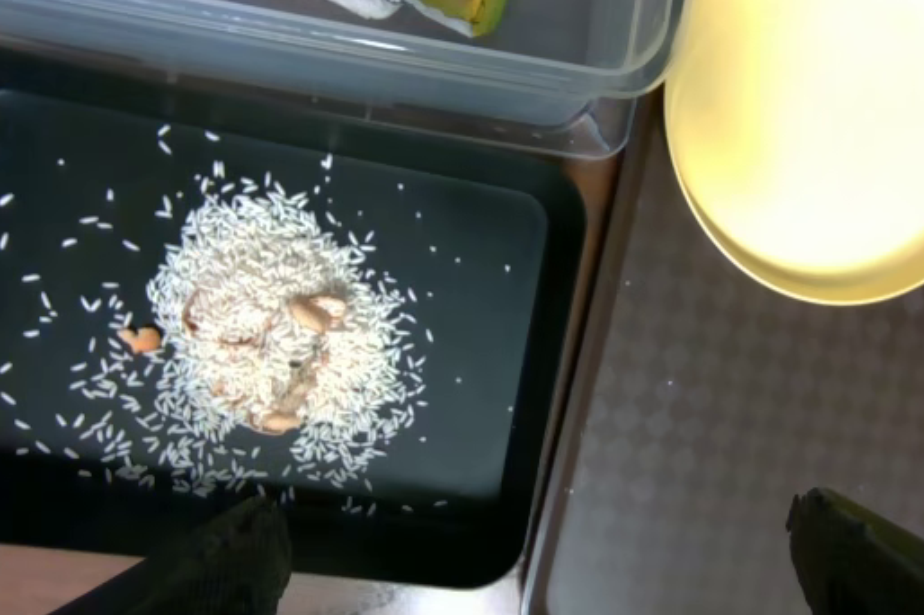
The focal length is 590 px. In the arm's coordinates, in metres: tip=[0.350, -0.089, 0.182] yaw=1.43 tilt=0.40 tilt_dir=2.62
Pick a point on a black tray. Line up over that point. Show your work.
Black tray: pixel (45, 110)
Going straight down, the gripper lands at: (472, 355)
Offset right in the picture ≈ -0.180 m
Offset up in the picture ≈ 0.107 m
Picture right, in the arm's axes = (cos(yaw), sin(yaw)) = (cos(1.43), sin(1.43)) = (0.140, 0.990)
Picture up, in the arm's axes = (-sin(yaw), cos(yaw)) = (-0.990, 0.140)
Move = offset right * picture right + offset up * picture up = -0.180 * (0.140, 0.990) + 0.107 * (-0.990, 0.140) = (-0.131, -0.163) m
New position = tip + move = (0.350, -0.089) + (-0.131, -0.163) = (0.219, -0.252) m
Length of the move = sqrt((-0.131)^2 + (-0.163)^2) = 0.209 m
Lined up before moving (within 0.02 m)? 0.209 >= 0.02, so no
